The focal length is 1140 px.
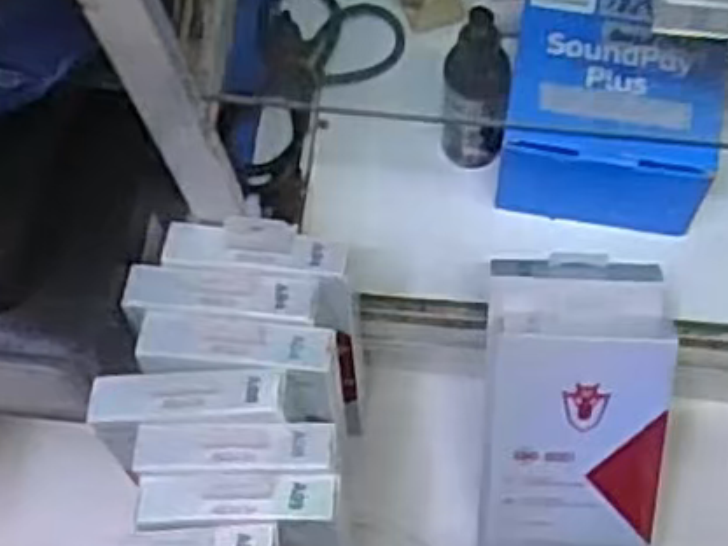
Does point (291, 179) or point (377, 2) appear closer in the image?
point (291, 179)

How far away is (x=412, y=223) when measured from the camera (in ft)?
2.534

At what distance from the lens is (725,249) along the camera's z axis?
0.744 metres

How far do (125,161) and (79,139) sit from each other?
26 mm

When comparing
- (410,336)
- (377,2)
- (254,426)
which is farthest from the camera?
(377,2)

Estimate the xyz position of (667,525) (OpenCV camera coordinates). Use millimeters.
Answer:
(208, 173, 760)

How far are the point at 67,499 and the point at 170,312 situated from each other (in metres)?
0.273

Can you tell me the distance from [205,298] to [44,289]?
0.267 feet

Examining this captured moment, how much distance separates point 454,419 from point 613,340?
0.152 metres

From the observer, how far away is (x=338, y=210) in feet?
2.566

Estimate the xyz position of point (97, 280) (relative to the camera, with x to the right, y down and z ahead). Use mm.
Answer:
(-140, 5, 618)

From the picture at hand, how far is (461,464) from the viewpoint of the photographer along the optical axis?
75.6 centimetres

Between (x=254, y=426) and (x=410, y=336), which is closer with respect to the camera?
(x=254, y=426)

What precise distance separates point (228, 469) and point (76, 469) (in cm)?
28.3

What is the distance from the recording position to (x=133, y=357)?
0.627 meters

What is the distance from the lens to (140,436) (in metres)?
0.599

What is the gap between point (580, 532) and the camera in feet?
2.240

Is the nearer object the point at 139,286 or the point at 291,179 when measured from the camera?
the point at 139,286

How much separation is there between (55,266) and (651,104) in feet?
1.171

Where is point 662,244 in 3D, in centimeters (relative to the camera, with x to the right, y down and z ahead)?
(19.9, -1.9, 74.7)

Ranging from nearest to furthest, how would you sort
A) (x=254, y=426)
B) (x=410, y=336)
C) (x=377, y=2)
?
(x=254, y=426) → (x=410, y=336) → (x=377, y=2)

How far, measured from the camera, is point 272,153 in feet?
2.629

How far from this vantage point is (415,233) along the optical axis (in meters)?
0.769
